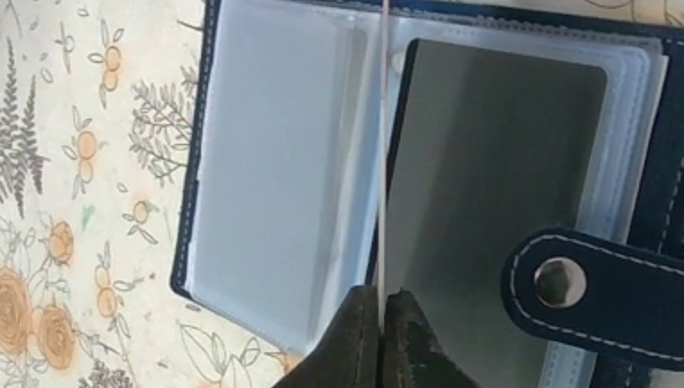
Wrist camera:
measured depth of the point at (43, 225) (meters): 0.330
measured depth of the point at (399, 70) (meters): 0.192
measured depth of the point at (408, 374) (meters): 0.097
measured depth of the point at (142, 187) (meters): 0.283
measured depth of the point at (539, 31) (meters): 0.168
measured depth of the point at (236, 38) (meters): 0.232
